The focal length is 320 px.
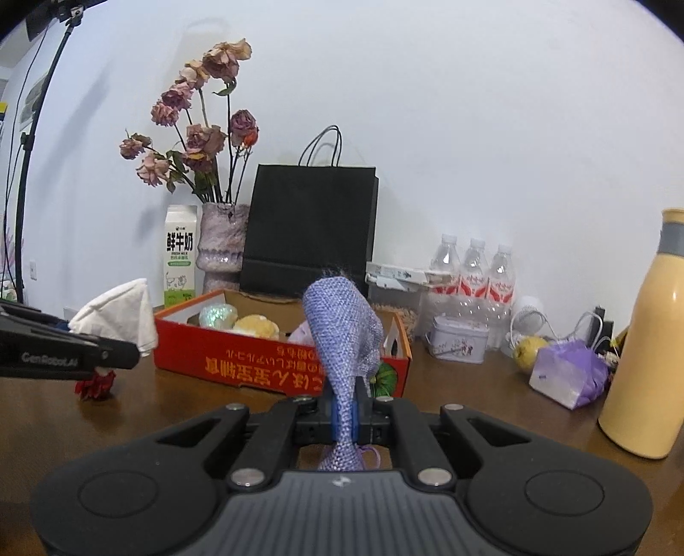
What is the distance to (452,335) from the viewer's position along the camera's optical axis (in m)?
0.546

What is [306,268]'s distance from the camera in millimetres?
606

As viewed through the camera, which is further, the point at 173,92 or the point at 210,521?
the point at 173,92

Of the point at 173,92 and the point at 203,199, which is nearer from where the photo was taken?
the point at 173,92

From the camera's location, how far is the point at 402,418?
85 mm

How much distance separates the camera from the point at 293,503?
0.048 m

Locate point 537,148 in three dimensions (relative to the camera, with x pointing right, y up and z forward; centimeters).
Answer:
(44.4, 36.6, 56.1)

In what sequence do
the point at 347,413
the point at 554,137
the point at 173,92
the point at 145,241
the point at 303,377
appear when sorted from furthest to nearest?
the point at 145,241 > the point at 554,137 > the point at 173,92 > the point at 303,377 > the point at 347,413

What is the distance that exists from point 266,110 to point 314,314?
748mm

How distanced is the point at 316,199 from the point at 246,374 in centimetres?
36.8

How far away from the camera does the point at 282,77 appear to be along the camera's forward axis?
64.2 cm

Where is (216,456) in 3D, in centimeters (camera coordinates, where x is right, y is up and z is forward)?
(-2.9, -3.4, 6.3)

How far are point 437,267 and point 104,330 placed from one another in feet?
1.990

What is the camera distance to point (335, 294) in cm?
14.0

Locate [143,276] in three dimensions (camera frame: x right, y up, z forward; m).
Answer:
(-0.610, 0.098, 0.832)

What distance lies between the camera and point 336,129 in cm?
64.2

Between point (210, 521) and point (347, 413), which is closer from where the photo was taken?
point (210, 521)

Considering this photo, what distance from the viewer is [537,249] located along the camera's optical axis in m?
0.610

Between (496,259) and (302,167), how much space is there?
1.456ft

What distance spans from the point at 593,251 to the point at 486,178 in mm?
319

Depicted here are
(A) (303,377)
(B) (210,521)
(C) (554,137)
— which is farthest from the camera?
(C) (554,137)

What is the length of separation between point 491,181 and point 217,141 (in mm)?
576

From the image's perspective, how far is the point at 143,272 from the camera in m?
0.829
